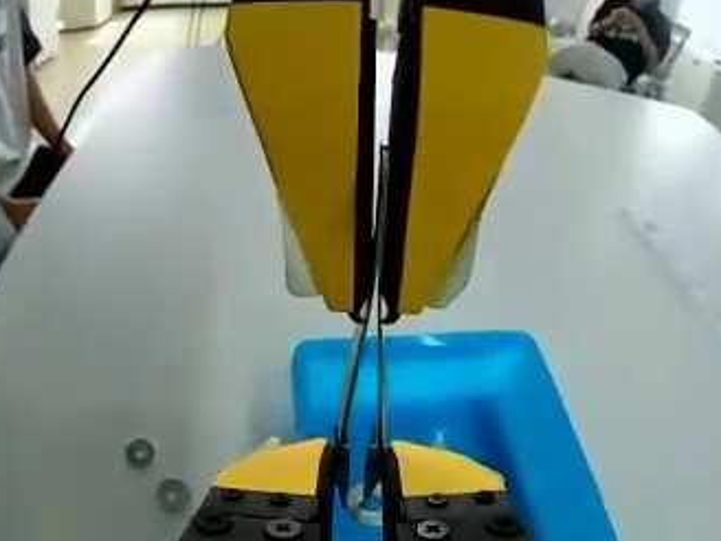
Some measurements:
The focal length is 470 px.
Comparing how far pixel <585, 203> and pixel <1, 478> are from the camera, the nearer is pixel <1, 478>.
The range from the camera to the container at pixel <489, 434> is 23.6 centimeters.
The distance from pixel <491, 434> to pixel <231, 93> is 49.6 centimeters.
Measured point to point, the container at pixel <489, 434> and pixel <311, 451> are 16.4 centimeters apart.
